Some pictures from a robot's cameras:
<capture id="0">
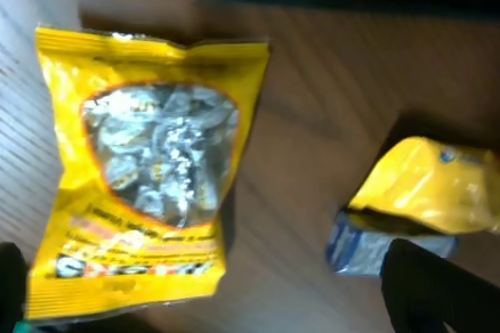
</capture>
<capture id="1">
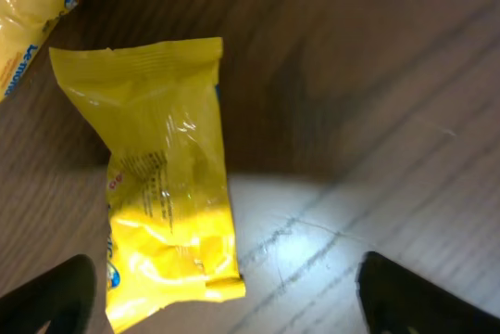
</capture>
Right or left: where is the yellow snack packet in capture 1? left
